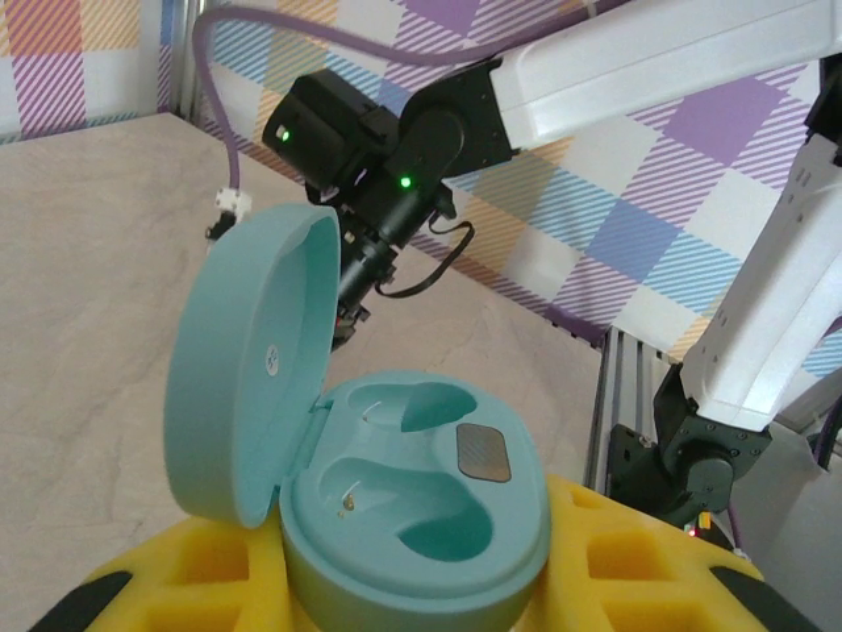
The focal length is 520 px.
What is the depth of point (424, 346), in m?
0.555
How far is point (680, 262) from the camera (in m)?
0.668
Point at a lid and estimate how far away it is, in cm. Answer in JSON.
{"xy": [229, 427], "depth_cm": 5.6}
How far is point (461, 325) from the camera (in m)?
0.608
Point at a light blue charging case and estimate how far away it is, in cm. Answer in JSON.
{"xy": [404, 474], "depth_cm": 7.8}
